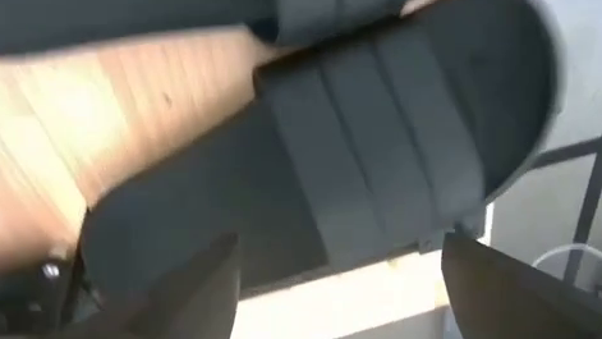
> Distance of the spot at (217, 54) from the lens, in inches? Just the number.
9.9
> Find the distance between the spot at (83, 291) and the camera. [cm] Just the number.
31.3
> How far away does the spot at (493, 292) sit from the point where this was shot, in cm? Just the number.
8.2
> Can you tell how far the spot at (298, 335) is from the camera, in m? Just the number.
0.407
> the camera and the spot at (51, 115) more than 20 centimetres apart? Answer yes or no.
yes
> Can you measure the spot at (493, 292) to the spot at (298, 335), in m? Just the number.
0.356
